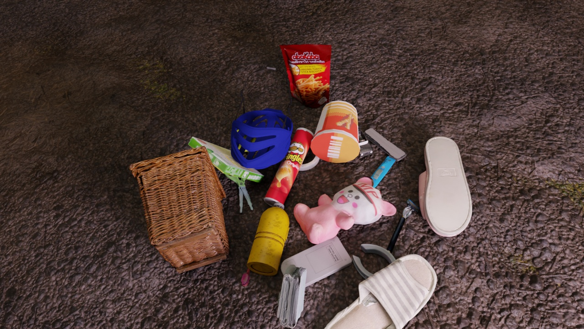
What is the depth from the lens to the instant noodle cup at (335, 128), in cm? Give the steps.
Edges: (334, 100), (334, 162)
Real size across the line of sight: about 16.2 cm
Size in the image = 162 - 100 = 62 px
Focal length: about 420 px
Depth = focal length * real size / size in the image = 420 * 16.2 / 62 = 109.7 cm
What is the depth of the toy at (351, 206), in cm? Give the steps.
Edges: (299, 225), (381, 195)
Real size across the line of sight: about 20.1 cm
Size in the image = sqrt((381 - 299)^2 + (225 - 195)^2) = 87 px
Depth = focal length * real size / size in the image = 420 * 20.1 / 87 = 97.0 cm
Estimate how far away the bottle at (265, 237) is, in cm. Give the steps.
Edges: (279, 207), (260, 274)
Real size across the line of sight: about 15.8 cm
Size in the image = sqrt((279 - 260)^2 + (274 - 207)^2) = 70 px
Depth = focal length * real size / size in the image = 420 * 15.8 / 70 = 94.8 cm
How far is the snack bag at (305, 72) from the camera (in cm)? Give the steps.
Edges: (307, 44), (307, 106)
Real size across the line of sight: about 17.6 cm
Size in the image = 106 - 44 = 62 px
Depth = focal length * real size / size in the image = 420 * 17.6 / 62 = 119.2 cm
